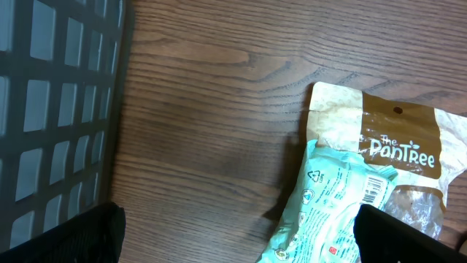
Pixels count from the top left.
Treating the image as a 2D array with row 0 at the bottom, is the PanTree pouch at <406, 135> in a higher-numbered row than the teal packet at <341, 185>? Answer: yes
If I push the PanTree pouch at <406, 135> from its left side, will it move toward the centre or away from the centre of the photo? Answer: away from the centre
Suppose the teal packet at <341, 185> gets flicked horizontally so it crosses the whole picture before leaving. Does it go right or left? Answer: left
